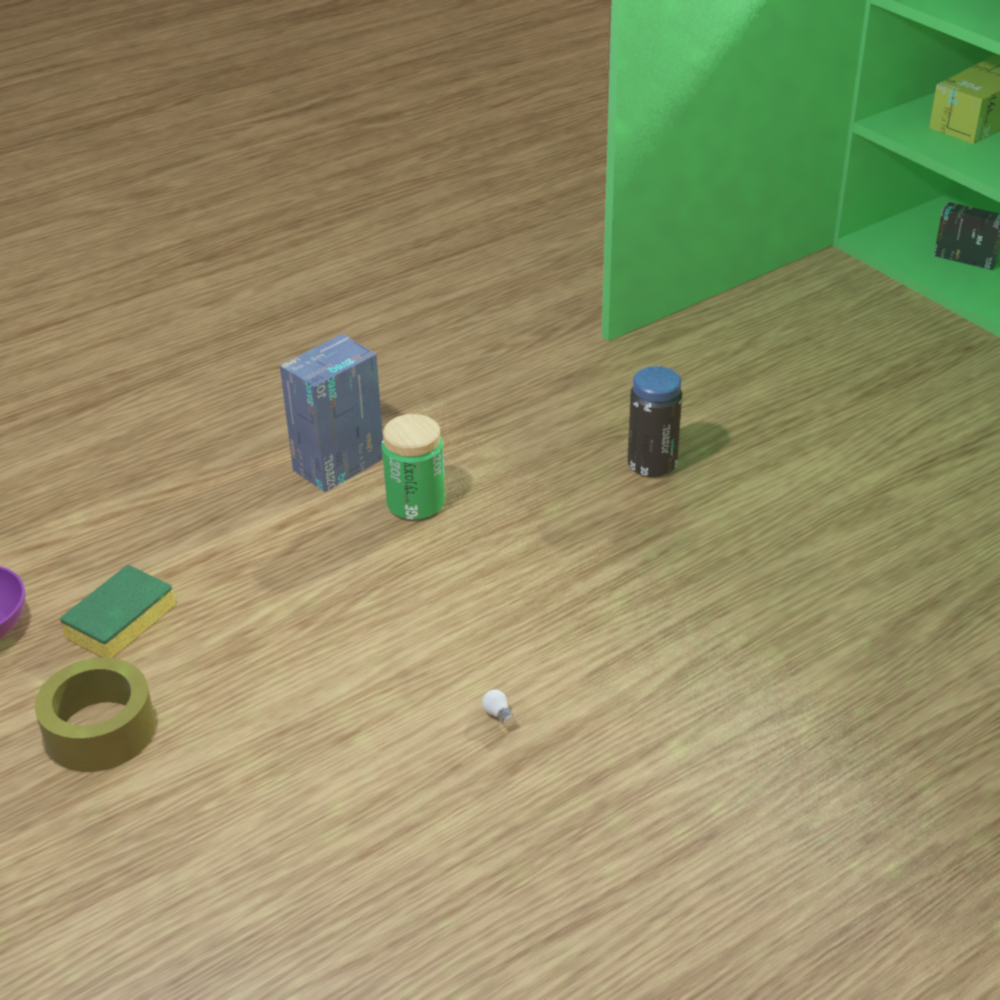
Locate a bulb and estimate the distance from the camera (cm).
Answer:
[498,706], 151.2 cm

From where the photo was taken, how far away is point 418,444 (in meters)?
1.71

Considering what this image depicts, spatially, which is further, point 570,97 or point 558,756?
point 570,97

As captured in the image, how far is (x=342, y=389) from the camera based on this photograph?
1754 millimetres

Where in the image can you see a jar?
[654,421]

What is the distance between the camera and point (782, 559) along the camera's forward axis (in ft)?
5.60

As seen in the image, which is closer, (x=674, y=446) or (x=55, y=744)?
(x=55, y=744)

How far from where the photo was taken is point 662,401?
5.761ft

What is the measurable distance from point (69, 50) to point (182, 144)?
0.49 metres

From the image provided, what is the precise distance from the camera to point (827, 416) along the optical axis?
1919 mm

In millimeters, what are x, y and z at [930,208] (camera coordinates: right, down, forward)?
(648, -439, 2308)

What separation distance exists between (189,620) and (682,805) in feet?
1.86

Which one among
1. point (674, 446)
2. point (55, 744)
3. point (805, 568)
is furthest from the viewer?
point (674, 446)

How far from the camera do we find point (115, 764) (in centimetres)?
148.2

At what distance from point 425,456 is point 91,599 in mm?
393

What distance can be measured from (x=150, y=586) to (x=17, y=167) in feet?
3.73

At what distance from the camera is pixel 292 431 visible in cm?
180.3

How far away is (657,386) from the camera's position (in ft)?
5.76

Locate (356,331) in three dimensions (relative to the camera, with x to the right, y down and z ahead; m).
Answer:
(-0.196, -0.230, 2.090)
